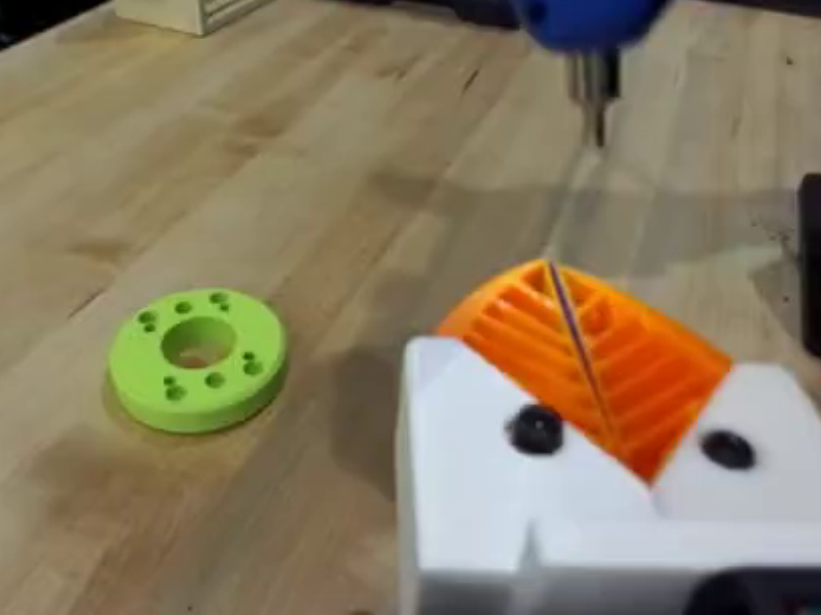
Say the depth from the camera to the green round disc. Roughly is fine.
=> around 15 inches
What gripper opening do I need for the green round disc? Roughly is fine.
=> around 3 inches
